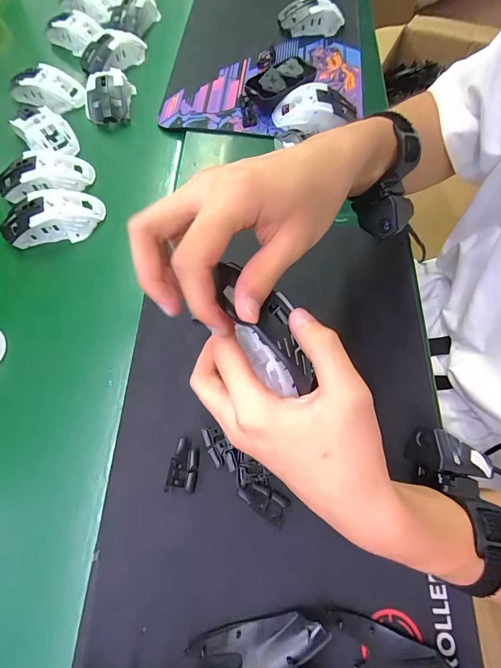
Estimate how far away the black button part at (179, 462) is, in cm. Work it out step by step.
Edges: (182, 437), (170, 490)
Real size ≈ 4.7 cm
Size in the image = √((182 − 170)² + (490 − 437)²) = 54 px
Focal length ≈ 320 px
Distance from the camera = focal length × real size ÷ size in the image = 320 × 4.7 ÷ 54 = 27.9 cm
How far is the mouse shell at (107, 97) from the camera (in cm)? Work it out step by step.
Edges: (111, 68), (110, 127)
Real size ≈ 8.6 cm
Size in the image = √((111 − 110)² + (127 − 68)²) = 59 px
Distance from the camera = focal length × real size ÷ size in the image = 320 × 8.6 ÷ 59 = 46.6 cm
